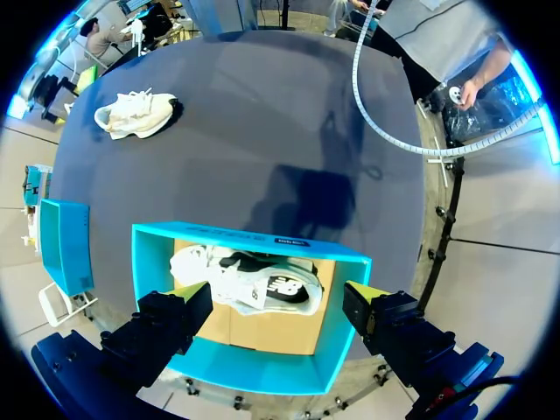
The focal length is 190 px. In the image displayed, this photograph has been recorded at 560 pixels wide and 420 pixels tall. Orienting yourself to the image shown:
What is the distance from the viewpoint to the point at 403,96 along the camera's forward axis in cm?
37.5

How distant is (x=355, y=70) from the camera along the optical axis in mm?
374

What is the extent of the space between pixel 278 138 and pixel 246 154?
0.077 metres

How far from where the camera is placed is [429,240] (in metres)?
1.156

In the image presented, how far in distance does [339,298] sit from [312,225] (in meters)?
0.157

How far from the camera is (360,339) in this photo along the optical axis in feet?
1.192

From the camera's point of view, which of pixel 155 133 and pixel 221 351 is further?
pixel 155 133

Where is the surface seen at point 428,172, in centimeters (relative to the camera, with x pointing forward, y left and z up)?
(115.9, -126.6, 35.0)

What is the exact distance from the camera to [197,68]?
0.378 m

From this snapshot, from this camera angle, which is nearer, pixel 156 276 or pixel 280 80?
pixel 156 276

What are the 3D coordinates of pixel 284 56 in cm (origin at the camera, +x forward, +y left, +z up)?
(37.7, -1.7, 44.0)

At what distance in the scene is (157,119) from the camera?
1.073 feet

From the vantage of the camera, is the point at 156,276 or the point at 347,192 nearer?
the point at 156,276

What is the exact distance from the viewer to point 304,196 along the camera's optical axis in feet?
1.220

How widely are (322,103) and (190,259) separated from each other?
43.9 cm

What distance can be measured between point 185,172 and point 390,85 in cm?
61.8

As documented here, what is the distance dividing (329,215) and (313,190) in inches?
2.42

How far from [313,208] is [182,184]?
0.293 m

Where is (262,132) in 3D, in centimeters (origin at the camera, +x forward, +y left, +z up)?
(37.4, 3.6, 17.7)

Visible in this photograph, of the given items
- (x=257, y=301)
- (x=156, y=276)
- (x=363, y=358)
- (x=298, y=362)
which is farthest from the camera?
(x=363, y=358)

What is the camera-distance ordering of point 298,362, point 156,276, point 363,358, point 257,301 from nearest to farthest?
point 257,301
point 156,276
point 298,362
point 363,358

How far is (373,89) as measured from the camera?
0.375 m

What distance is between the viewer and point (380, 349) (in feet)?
0.197
